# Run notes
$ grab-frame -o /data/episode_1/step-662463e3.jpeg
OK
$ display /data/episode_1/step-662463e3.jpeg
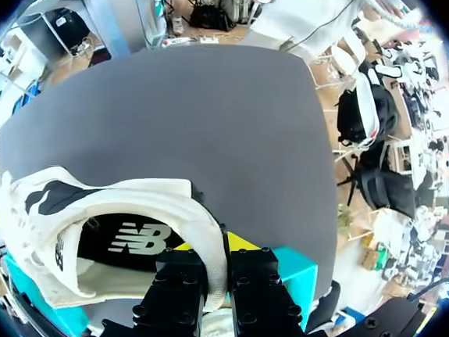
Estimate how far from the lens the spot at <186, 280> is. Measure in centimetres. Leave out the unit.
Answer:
6.8
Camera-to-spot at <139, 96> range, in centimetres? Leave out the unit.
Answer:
37.3
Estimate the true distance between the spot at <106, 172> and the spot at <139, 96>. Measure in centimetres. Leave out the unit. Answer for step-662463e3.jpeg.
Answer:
21.9
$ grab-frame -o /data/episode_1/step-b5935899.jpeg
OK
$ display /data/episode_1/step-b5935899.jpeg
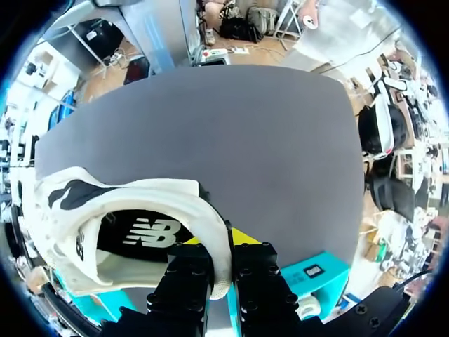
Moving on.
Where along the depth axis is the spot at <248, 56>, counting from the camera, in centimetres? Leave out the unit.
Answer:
113.4
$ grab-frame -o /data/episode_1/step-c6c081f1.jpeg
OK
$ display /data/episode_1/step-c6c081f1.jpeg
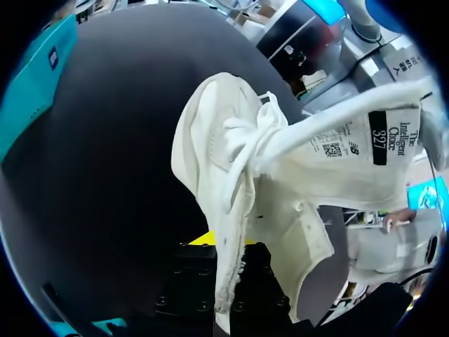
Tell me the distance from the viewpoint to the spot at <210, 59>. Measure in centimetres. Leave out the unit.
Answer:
29.1
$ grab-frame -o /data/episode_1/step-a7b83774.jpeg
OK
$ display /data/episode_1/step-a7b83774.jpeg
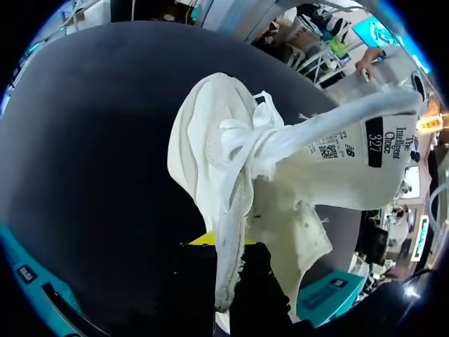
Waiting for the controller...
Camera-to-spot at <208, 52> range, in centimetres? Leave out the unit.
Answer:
24.8
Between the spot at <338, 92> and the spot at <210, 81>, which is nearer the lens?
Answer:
spot at <210, 81>
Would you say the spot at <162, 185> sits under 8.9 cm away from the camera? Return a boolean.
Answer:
false
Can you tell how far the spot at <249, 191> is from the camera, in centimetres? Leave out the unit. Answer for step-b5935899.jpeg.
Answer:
36.6
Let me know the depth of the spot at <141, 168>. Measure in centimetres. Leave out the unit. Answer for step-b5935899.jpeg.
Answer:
35.0
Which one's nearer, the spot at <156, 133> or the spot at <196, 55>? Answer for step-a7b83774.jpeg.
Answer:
spot at <156, 133>
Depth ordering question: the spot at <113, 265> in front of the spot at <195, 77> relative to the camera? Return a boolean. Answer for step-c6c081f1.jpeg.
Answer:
true
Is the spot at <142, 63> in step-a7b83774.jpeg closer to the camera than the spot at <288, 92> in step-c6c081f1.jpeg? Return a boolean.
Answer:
true
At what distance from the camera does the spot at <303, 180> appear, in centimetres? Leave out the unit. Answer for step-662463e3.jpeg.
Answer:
44.4
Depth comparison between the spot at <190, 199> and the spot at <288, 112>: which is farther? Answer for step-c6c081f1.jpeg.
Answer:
spot at <288, 112>
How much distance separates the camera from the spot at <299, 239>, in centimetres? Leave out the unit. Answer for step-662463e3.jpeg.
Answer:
42.9
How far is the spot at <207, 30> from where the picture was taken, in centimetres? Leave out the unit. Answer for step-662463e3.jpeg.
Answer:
125.3
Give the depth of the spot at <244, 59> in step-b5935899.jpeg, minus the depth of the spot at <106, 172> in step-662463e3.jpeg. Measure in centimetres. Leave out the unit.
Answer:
78.4
